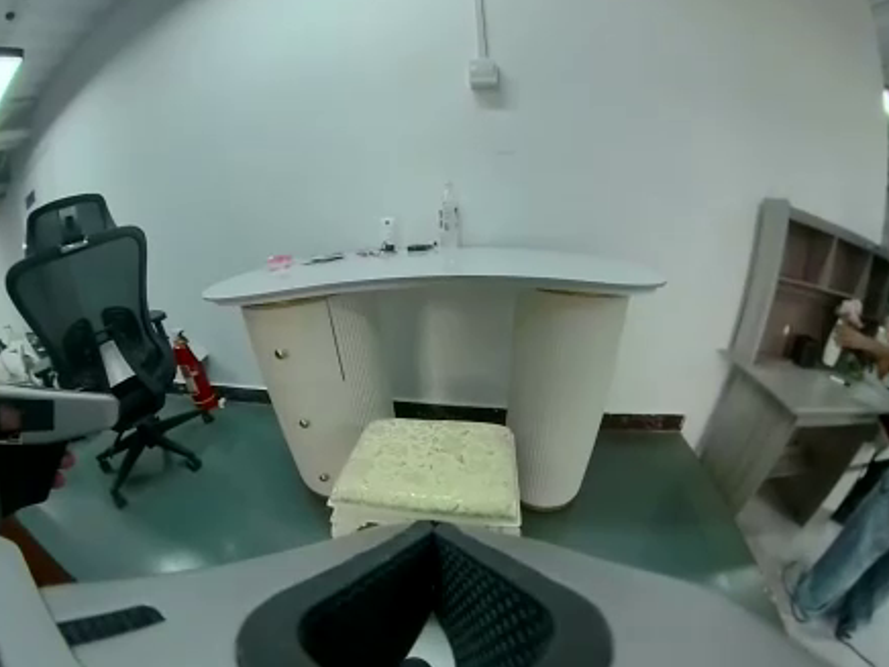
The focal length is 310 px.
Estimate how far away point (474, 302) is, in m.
1.105
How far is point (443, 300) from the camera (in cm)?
112.2
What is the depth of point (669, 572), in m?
0.684
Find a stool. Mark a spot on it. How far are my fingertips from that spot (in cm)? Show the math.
Where the fingertips would meet: pixel (414, 520), depth ≈ 10.7 cm
Stool: pixel (431, 466), depth ≈ 57.1 cm
Forward = object depth - fingertip depth = 57.1 - 10.7 = 46.4 cm
Right of the fingertips ≈ 0.2 cm
Down from the fingertips ≈ 11.9 cm
Total distance = √(forward² + right² + down²) = √(46.4² + 0.2² + 11.9²) = 47.9 cm
